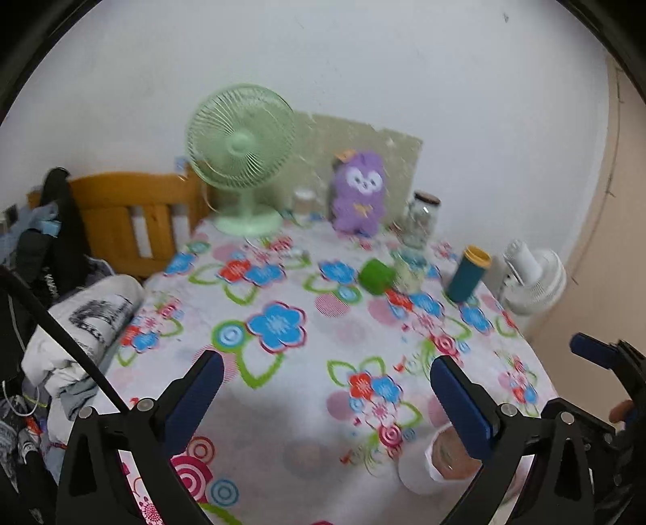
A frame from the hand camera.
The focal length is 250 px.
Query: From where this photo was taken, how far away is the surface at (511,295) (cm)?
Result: Roughly 72.4cm from the viewpoint.
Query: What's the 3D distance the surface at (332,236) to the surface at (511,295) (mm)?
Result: Best guess: 694mm.
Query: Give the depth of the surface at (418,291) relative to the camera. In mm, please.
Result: The camera is 454mm from the surface at (418,291).
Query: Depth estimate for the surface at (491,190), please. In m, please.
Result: Depth: 0.678m.
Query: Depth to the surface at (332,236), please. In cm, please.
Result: Depth: 59.1cm.
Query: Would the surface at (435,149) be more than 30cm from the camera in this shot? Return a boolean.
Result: true
